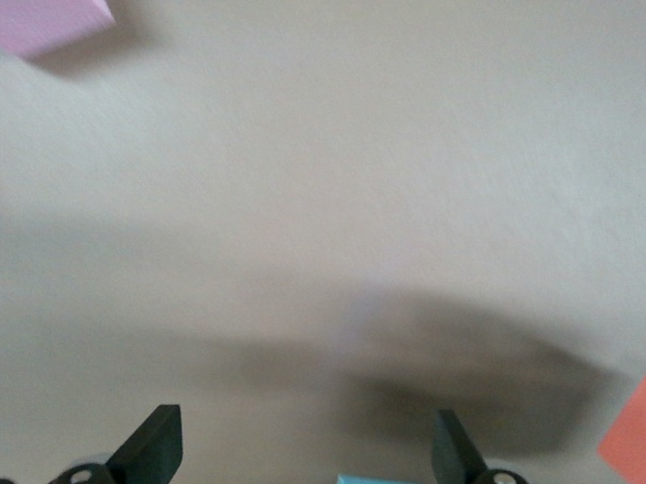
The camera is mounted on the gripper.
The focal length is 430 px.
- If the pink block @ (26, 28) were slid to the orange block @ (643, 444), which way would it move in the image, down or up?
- down
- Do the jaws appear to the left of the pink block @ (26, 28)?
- no
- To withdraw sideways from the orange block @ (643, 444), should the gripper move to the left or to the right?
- left
